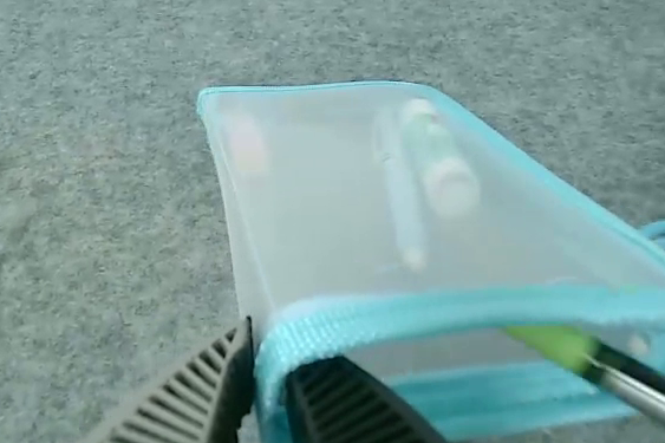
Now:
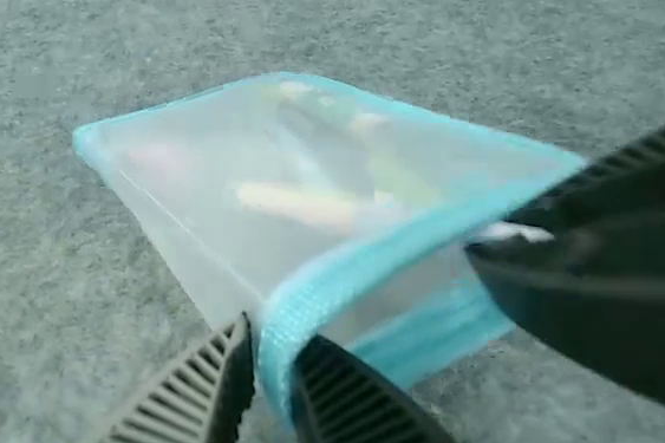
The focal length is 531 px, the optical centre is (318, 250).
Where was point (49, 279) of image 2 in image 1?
[168, 246]
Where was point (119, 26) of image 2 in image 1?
[249, 7]
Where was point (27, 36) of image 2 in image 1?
[162, 9]
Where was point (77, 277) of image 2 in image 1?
[194, 247]
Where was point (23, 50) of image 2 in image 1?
[157, 22]
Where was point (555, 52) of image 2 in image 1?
out of view
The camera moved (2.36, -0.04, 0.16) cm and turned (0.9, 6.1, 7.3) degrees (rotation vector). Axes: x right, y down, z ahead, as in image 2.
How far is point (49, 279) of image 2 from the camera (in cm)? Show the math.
In image 1: (168, 246)
Lens distortion: small
Without the rotation = (168, 246) rotated by (-0.9, -6.1, -7.3) degrees = (106, 278)
Disparity in x = 106 − 49 = 57 px
Pixels from centre = 106 − 318 = -212 px
Depth = (focal length × move right − pixels from centre × move ahead) ÷ disparity = (531 × 2.36 − (-212) × 0.16) ÷ 57 = (1253.16 − (-33.92)) ÷ 57 = 1287.08 ÷ 57 = 22.6 cm
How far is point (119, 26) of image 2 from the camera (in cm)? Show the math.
In image 1: (249, 7)
Lens distortion: small
Without the rotation = (249, 7) rotated by (-0.9, -6.1, -7.3) degrees = (161, 26)
Disparity in x = 161 − 119 = 42 px
Pixels from centre = 161 − 318 = -157 px
Depth = (focal length × move right − pixels from centre × move ahead) ÷ disparity = (531 × 2.36 − (-157) × 0.16) ÷ 42 = (1253.16 − (-25.12)) ÷ 42 = 1278.28 ÷ 42 = 30.4 cm
